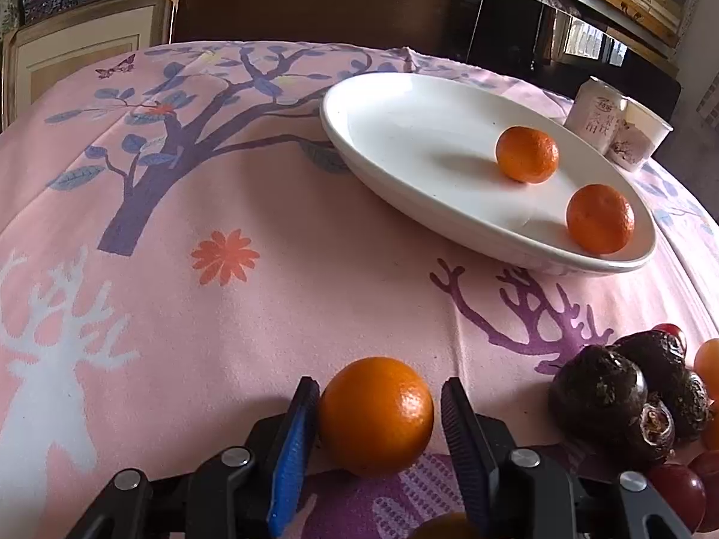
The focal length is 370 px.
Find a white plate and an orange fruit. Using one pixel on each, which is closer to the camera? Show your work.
White plate: pixel (418, 139), depth: about 26.1 cm
Orange fruit: pixel (375, 416), depth: about 9.8 cm
Depths: 9.8 < 26.1
Closer: orange fruit
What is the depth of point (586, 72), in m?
1.699
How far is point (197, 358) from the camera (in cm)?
12.6
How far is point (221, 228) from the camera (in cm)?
17.0
